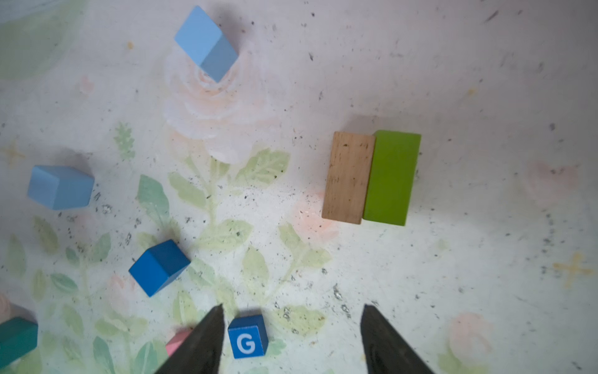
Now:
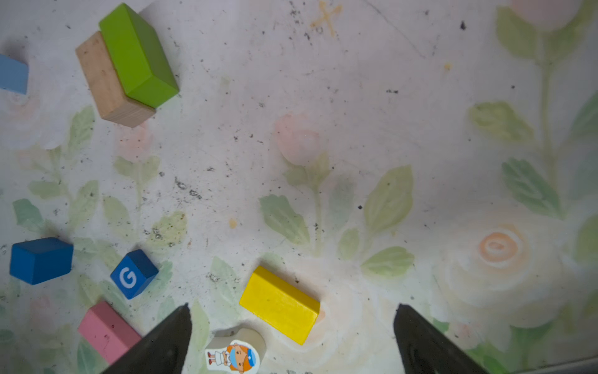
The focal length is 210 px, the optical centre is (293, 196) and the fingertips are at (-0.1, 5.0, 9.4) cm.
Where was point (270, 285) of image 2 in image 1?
out of view
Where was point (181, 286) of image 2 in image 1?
[283, 368]
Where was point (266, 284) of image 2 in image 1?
out of view
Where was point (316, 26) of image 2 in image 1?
[558, 268]
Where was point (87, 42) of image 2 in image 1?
[354, 137]
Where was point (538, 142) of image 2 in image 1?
out of view
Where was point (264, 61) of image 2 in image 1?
[489, 258]
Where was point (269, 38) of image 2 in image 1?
[508, 243]
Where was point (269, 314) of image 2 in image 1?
out of view
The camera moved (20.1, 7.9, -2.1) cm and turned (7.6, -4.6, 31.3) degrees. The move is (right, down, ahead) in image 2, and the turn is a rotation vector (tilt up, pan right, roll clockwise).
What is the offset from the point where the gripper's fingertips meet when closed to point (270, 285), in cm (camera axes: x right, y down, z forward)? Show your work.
Same point in image 1: out of view, so can't triangulate
Estimated depth ≈ 16.8 cm
Right of the camera ≈ -1.8 cm
Down from the camera ≈ 6.6 cm
From the fingertips = (right, down, depth) - fingertips = (-1.8, 6.6, 16.8) - (-0.1, 5.0, 9.4) = (-1.7, 1.6, 7.4) cm
Would closing now pinch that exact spot? no
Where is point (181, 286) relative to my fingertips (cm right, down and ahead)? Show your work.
Same point in image 1: (283, 368)
Lens distortion: small
Without the rotation = (283, 368) rotated by (-7.6, 4.6, -31.3) degrees = (411, 395)
Parallax in x = 411 - 181 = 230 px
Pixels from centre = 411 - 293 = 118 px
Depth = (focal length × move right - pixels from centre × move ahead) / parallax = (210 × 20.1 - 118 × (-2.1)) / 230 = (4221 - (-247.8)) / 230 = 4468.8 / 230 = 19.4 cm
Right of the camera ≈ -10.3 cm
Down from the camera ≈ 7.7 cm
From the fingertips = (right, down, depth) - fingertips = (-10.3, 7.7, 19.4) - (-0.1, 5.0, 9.4) = (-10.2, 2.7, 10.0) cm
Would closing now pinch that exact spot? no
